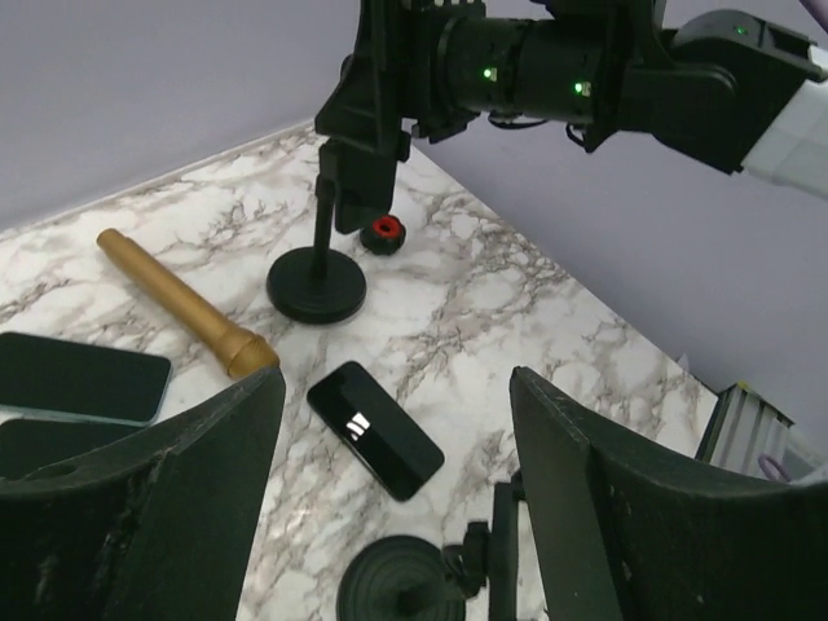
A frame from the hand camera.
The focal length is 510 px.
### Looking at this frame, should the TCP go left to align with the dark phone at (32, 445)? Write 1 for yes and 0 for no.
1

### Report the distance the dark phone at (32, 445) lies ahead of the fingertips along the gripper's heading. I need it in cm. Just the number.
9.8

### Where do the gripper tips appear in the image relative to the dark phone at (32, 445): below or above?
above

